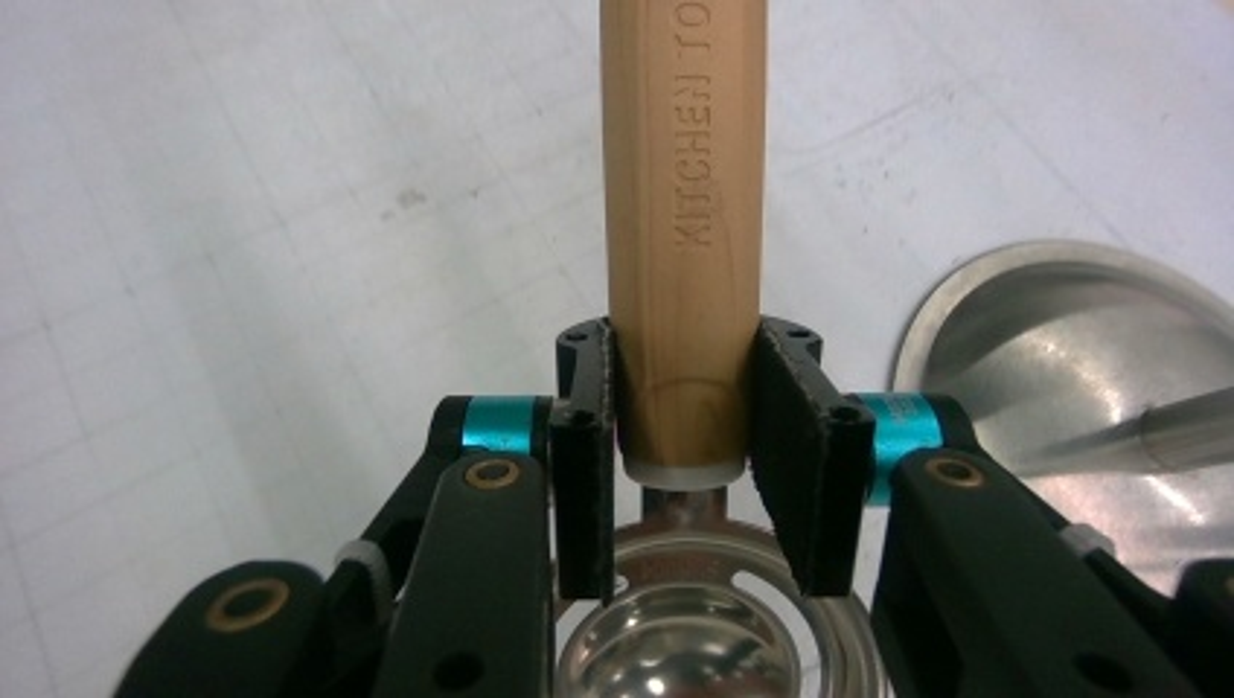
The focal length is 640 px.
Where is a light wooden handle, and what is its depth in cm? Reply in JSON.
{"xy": [682, 47], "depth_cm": 8.6}
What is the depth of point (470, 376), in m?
0.191
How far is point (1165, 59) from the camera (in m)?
0.256
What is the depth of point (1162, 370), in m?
0.202
